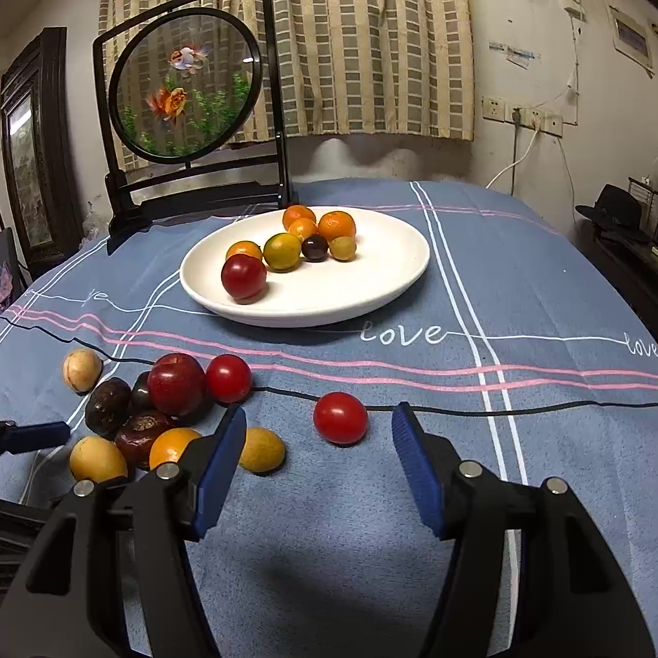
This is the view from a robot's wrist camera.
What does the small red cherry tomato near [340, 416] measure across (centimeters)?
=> 2.9 cm
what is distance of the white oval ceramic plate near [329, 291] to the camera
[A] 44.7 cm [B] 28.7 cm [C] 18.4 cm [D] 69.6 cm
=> [B]
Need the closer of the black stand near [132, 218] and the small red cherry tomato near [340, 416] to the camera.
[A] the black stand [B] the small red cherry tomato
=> [B]
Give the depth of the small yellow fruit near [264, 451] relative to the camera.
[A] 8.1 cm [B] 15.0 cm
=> [B]
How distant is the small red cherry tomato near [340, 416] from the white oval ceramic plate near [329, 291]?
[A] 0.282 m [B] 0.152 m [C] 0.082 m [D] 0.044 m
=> [B]
